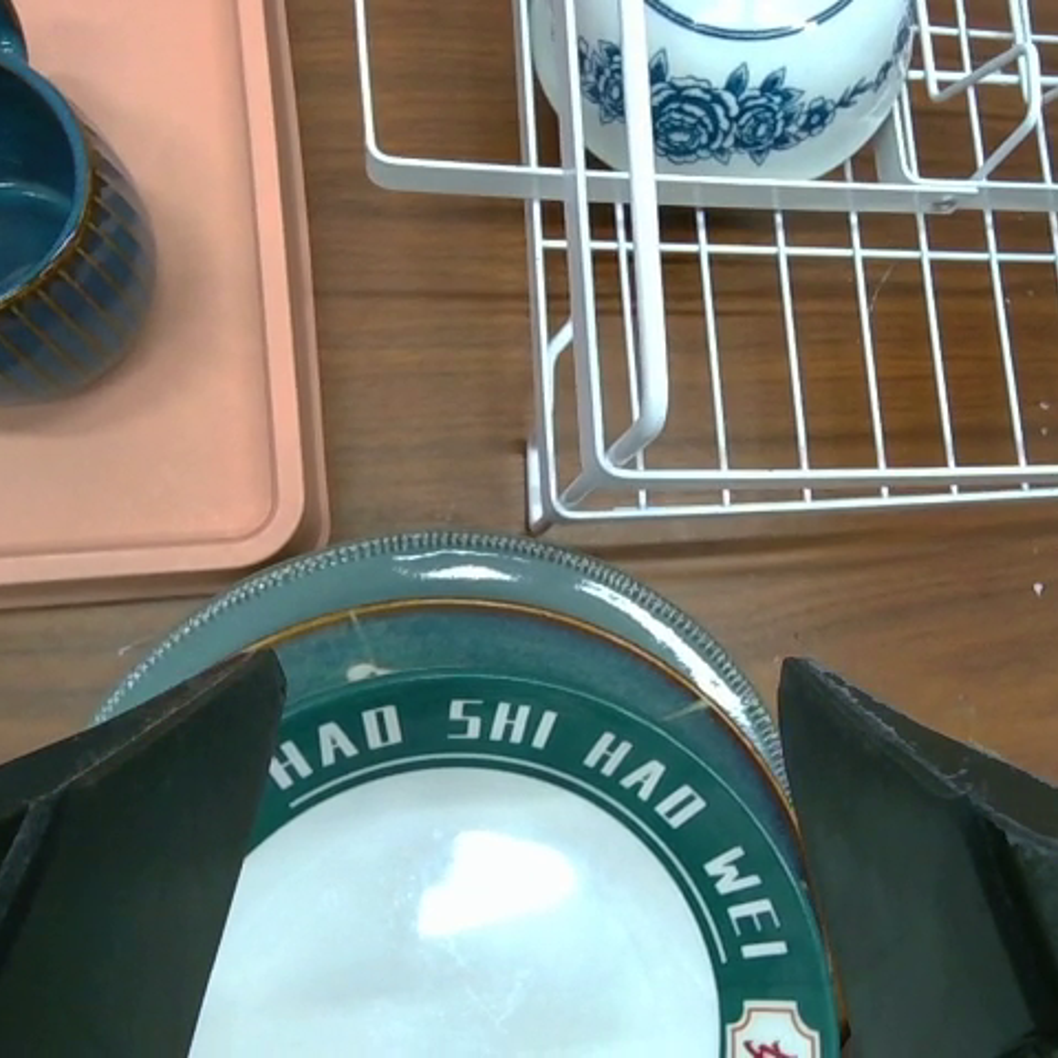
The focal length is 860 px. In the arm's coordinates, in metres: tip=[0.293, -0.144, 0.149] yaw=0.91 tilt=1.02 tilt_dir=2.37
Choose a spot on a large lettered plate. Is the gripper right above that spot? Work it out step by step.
Large lettered plate: pixel (527, 849)
Where the gripper would land: (486, 680)
Error right in the image ~ 0.014 m
Error up in the image ~ -0.045 m
Image right, in the arm's axes = (cos(yaw), sin(yaw)) = (cos(0.91), sin(0.91)) = (0.614, 0.790)
Image up, in the arm's axes = (-sin(yaw), cos(yaw)) = (-0.790, 0.614)
Move = error right * image right + error up * image up = 0.014 * (0.614, 0.790) + (-0.045) * (-0.790, 0.614) = (0.044, -0.017) m
Target = tip + move = (0.293, -0.144) + (0.044, -0.017) = (0.337, -0.161) m
Distance to move = sqrt(0.044**2 + (-0.017)**2) = 0.047 m
Lined up (within 0.02 m)? 0.047 >= 0.02, so no
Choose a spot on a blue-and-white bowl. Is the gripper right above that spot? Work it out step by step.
Blue-and-white bowl: pixel (772, 89)
Where the gripper would land: (486, 680)
Error right in the image ~ 0.069 m
Error up in the image ~ 0.154 m
Image right, in the arm's axes = (cos(yaw), sin(yaw)) = (cos(0.91), sin(0.91)) = (0.614, 0.790)
Image up, in the arm's axes = (-sin(yaw), cos(yaw)) = (-0.790, 0.614)
Move = error right * image right + error up * image up = 0.069 * (0.614, 0.790) + 0.154 * (-0.790, 0.614) = (-0.079, 0.149) m
Target = tip + move = (0.293, -0.144) + (-0.079, 0.149) = (0.214, 0.005) m
Distance to move = sqrt((-0.079)**2 + 0.149**2) = 0.169 m
Lined up (within 0.02 m)? 0.169 >= 0.02, so no
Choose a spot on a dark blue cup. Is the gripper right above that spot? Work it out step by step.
Dark blue cup: pixel (3, 241)
Where the gripper would land: (486, 680)
Error right in the image ~ -0.139 m
Error up in the image ~ 0.124 m
Image right, in the arm's axes = (cos(yaw), sin(yaw)) = (cos(0.91), sin(0.91)) = (0.614, 0.790)
Image up, in the arm's axes = (-sin(yaw), cos(yaw)) = (-0.790, 0.614)
Move = error right * image right + error up * image up = -0.139 * (0.614, 0.790) + 0.124 * (-0.790, 0.614) = (-0.183, -0.034) m
Target = tip + move = (0.293, -0.144) + (-0.183, -0.034) = (0.110, -0.178) m
Distance to move = sqrt((-0.183)**2 + (-0.034)**2) = 0.186 m
Lined up (within 0.02 m)? 0.186 >= 0.02, so no
